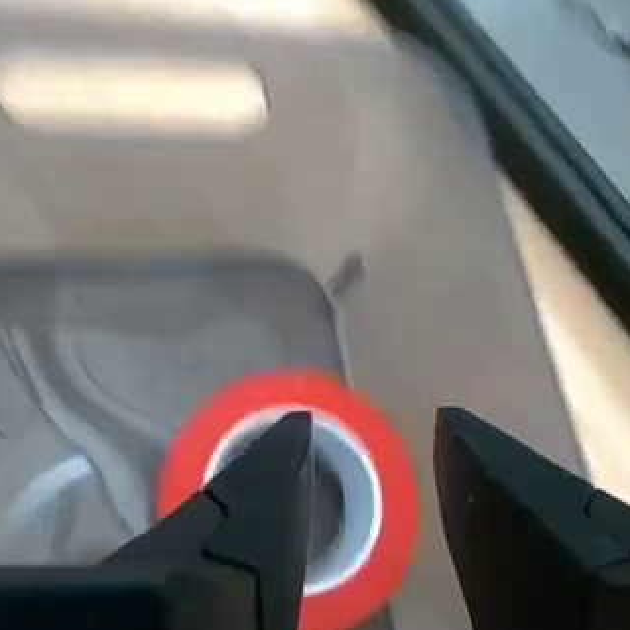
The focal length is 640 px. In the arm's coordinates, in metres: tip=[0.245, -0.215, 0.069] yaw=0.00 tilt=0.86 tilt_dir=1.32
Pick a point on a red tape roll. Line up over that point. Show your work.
Red tape roll: pixel (357, 540)
Where the gripper would land: (271, 509)
Error right in the picture ≈ 0.015 m
Error up in the picture ≈ -0.011 m
Picture right, in the arm's axes = (cos(yaw), sin(yaw)) = (cos(0.00), sin(0.00)) = (1.000, 0.000)
Picture up, in the arm's axes = (-sin(yaw), cos(yaw)) = (0.000, 1.000)
Move = error right × picture right + error up × picture up = 0.015 × (1.000, 0.000) + (-0.011) × (0.000, 1.000) = (0.015, -0.011) m
Target = tip + move = (0.245, -0.215) + (0.015, -0.011) = (0.260, -0.226) m
Distance to move = √(0.015² + (-0.011)²) = 0.019 m
Lined up to begin with (within 0.02 m)? 0.019 < 0.02, so yes
